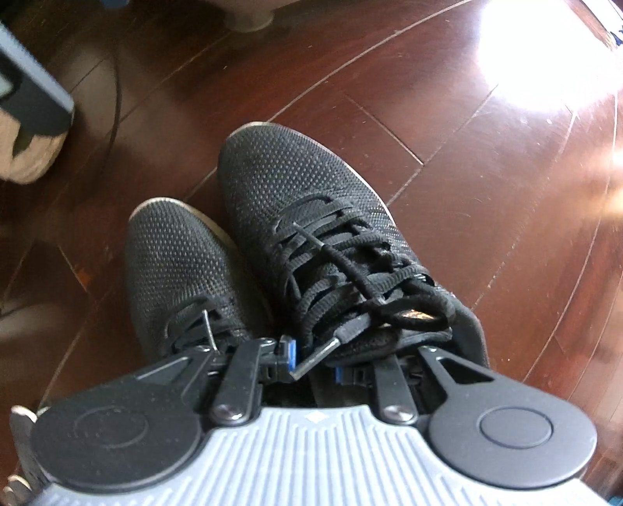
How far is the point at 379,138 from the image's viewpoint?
23.9 cm

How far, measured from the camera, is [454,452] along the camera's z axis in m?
0.041

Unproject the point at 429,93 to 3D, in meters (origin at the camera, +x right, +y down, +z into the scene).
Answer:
(0.122, -0.172, 0.247)

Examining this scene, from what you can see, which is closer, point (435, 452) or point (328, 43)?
point (435, 452)

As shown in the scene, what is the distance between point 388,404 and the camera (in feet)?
0.195

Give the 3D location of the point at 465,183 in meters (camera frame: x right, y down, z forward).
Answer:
(0.147, -0.072, 0.243)

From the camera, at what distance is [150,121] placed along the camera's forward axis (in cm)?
22.6

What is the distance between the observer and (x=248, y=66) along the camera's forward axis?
0.237m

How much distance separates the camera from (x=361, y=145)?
238 mm

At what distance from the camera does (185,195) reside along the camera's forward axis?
0.225m

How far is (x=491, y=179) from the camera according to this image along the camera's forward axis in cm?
24.7

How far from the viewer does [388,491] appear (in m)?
0.035

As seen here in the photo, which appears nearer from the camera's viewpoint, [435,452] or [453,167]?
[435,452]

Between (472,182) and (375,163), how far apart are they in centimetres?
10.2

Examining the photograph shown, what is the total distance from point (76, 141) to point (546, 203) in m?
0.540

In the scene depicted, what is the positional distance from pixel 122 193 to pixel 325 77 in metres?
0.220

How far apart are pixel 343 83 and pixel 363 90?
0.82 inches

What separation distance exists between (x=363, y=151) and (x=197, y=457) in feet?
0.801

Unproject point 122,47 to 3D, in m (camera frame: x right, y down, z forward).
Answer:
(-0.238, -0.266, 0.229)

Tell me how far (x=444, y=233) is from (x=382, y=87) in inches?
6.07
